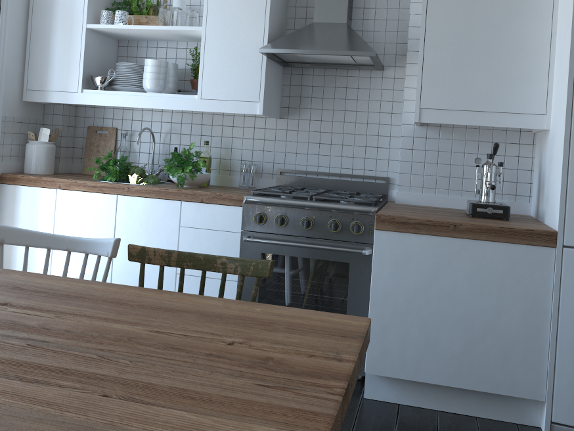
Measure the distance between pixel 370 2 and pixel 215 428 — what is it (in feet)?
9.85

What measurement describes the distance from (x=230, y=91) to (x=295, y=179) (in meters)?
0.69

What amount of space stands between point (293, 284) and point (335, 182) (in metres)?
0.81

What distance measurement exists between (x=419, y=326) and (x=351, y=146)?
1257 mm

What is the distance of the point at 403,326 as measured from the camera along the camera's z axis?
2.70 meters

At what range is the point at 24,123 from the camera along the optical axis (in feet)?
12.1

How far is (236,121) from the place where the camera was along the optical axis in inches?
145

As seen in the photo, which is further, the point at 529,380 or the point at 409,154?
the point at 409,154

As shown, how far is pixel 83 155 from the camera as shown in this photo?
3.97m

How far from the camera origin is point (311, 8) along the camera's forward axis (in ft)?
11.4

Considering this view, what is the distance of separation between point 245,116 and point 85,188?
41.5 inches

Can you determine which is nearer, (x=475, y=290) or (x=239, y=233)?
(x=475, y=290)

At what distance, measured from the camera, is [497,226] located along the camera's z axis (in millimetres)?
2554

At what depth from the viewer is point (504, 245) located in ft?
8.39

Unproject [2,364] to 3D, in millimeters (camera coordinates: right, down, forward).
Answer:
(-532, 277, 1139)

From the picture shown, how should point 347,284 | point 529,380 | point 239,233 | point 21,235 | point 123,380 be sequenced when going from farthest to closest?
point 239,233, point 347,284, point 529,380, point 21,235, point 123,380

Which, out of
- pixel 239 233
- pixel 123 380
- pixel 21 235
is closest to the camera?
pixel 123 380

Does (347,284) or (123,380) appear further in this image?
(347,284)

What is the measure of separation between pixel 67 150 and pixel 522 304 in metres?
2.97

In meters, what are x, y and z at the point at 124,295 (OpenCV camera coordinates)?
(-0.45, 0.22, 1.65)

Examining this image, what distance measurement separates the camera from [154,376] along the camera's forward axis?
3.71 ft

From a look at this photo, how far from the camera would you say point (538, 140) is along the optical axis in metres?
3.03

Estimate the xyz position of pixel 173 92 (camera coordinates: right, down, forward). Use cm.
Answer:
(-72, -77, 361)
